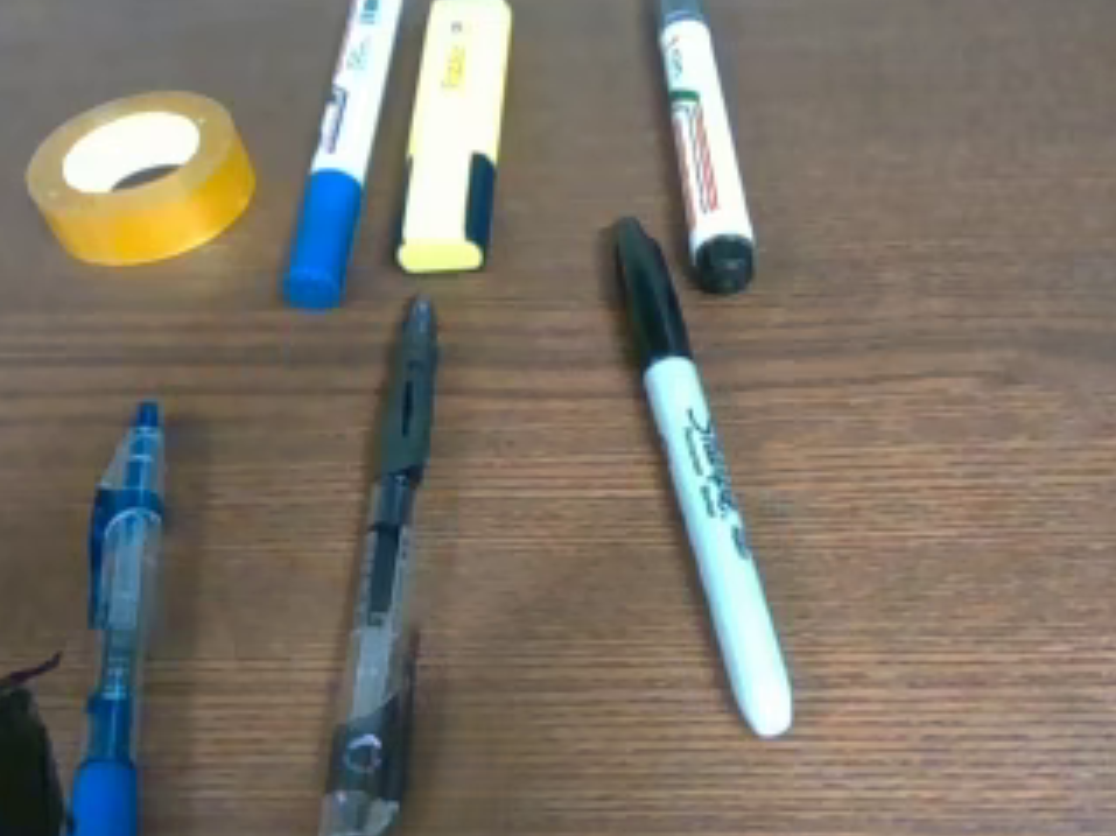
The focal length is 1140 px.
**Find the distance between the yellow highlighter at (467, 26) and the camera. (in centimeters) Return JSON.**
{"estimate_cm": 34.9}

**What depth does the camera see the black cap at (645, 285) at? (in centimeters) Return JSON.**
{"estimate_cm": 28.1}

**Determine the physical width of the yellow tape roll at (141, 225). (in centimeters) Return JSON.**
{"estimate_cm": 5.3}

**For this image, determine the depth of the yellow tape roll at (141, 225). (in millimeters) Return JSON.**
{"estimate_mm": 304}

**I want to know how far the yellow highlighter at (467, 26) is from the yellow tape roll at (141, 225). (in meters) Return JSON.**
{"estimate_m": 0.114}

